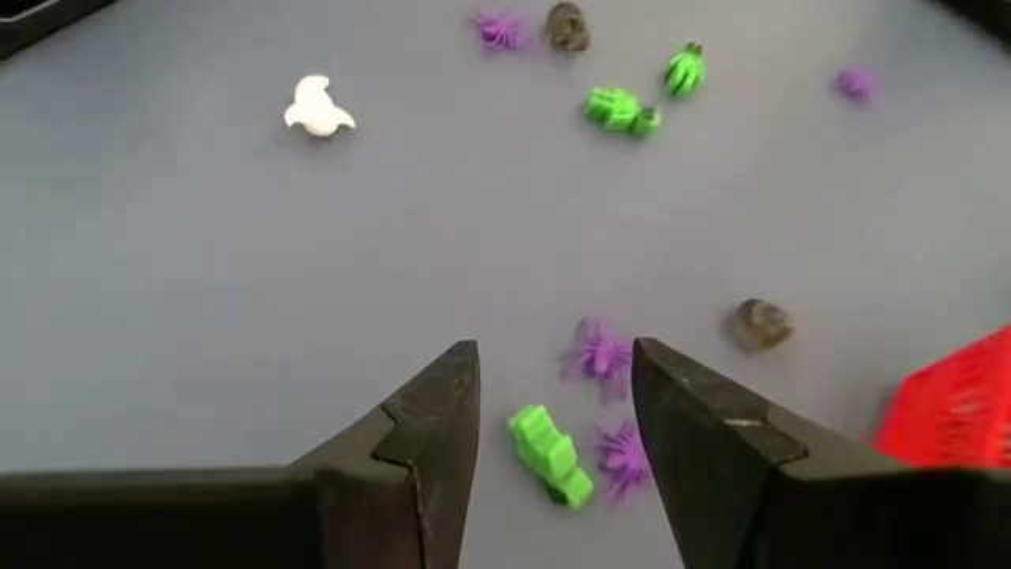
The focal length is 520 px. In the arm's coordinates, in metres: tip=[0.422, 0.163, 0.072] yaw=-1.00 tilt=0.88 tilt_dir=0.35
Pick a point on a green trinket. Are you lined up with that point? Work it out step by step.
Green trinket: at (550, 451)
Where the gripper would land if lowered straight down: (477, 435)
Error right in the picture ≈ 0.020 m
Error up in the picture ≈ -0.007 m
Picture right, in the arm's axes = (cos(yaw), sin(yaw)) = (cos(-1.00), sin(-1.00)) = (0.540, -0.841)
Picture up, in the arm's axes = (-sin(yaw), cos(yaw)) = (0.841, 0.540)
Move = error right × picture right + error up × picture up = 0.020 × (0.540, -0.841) + (-0.007) × (0.841, 0.540) = (0.005, -0.021) m
Goal = tip + move = (0.422, 0.163) + (0.005, -0.021) = (0.427, 0.142) m
Length of the move = √(0.005² + (-0.021)²) = 0.022 m
Lined up (within 0.02 m)? 0.022 ≥ 0.02, so no
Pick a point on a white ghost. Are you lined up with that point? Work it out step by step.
White ghost: at (318, 108)
Where the gripper would land if lowered straight down: (477, 435)
Error right in the picture ≈ -0.069 m
Error up in the picture ≈ 0.112 m
Picture right, in the arm's axes = (cos(yaw), sin(yaw)) = (cos(-1.00), sin(-1.00)) = (0.540, -0.841)
Picture up, in the arm's axes = (-sin(yaw), cos(yaw)) = (0.841, 0.540)
Move = error right × picture right + error up × picture up = -0.069 × (0.540, -0.841) + 0.112 × (0.841, 0.540) = (0.057, 0.119) m
Goal = tip + move = (0.422, 0.163) + (0.057, 0.119) = (0.479, 0.282) m
Length of the move = √(0.057² + 0.119²) = 0.132 m
Lined up (within 0.02 m)? 0.132 ≥ 0.02, so no
